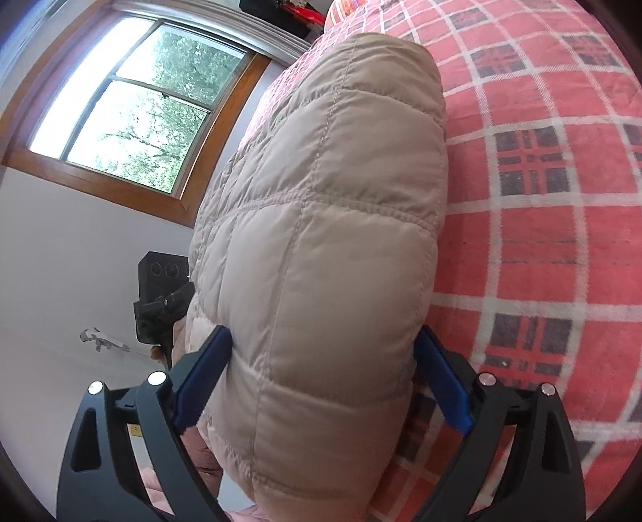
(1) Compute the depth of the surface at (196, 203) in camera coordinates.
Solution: ~122.5 centimeters.
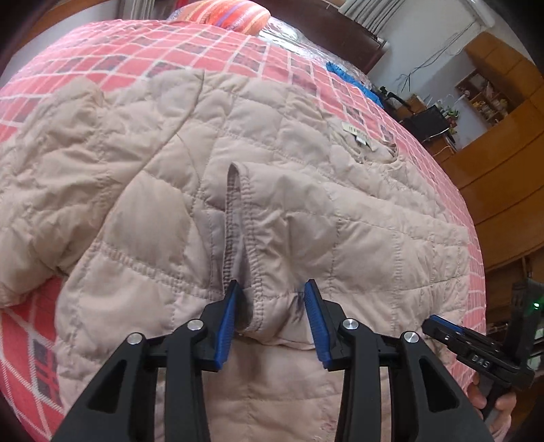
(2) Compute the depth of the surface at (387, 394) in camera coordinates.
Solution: ~11.0 centimeters.
